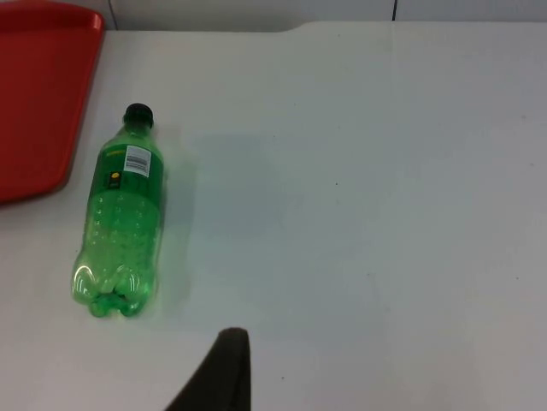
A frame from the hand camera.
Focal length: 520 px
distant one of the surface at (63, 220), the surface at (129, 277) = surface at (63, 220)
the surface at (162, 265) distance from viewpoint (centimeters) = 47.7
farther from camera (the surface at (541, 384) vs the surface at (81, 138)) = surface at (81, 138)
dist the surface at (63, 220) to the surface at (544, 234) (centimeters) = 45.5
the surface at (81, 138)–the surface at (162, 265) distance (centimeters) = 21.3
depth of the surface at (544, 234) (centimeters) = 48.0
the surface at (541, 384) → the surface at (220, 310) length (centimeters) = 25.5
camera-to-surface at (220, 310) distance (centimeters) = 44.5
